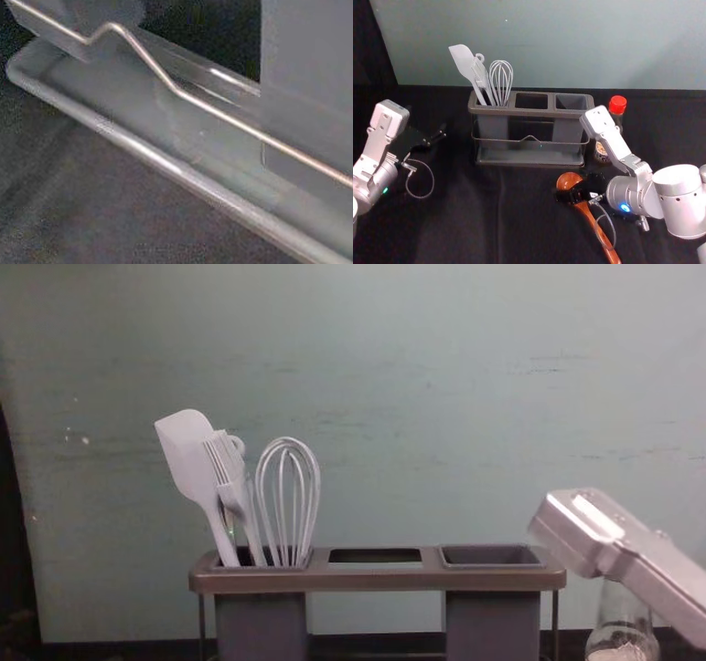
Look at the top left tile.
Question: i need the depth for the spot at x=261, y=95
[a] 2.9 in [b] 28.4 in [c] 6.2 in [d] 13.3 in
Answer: c

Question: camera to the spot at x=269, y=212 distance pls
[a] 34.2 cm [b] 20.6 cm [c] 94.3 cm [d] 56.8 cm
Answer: b

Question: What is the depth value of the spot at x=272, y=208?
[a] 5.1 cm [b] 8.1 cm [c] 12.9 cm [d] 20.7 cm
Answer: d

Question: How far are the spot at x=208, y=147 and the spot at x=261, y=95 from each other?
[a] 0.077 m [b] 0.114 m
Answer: a

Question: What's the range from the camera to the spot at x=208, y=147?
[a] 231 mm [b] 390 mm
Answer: a

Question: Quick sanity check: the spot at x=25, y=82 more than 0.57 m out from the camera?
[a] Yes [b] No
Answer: b

